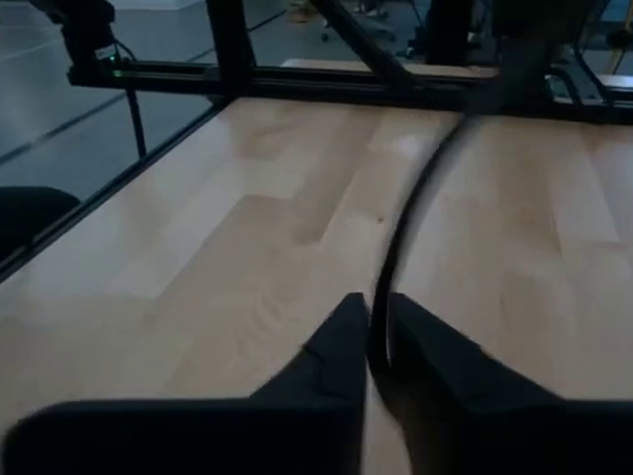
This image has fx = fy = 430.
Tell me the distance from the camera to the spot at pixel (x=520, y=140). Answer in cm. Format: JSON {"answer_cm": 43.4}
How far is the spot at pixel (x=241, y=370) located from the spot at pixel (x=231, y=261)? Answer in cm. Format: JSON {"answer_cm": 9.3}
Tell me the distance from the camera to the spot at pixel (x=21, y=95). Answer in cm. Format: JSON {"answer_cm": 285.8}
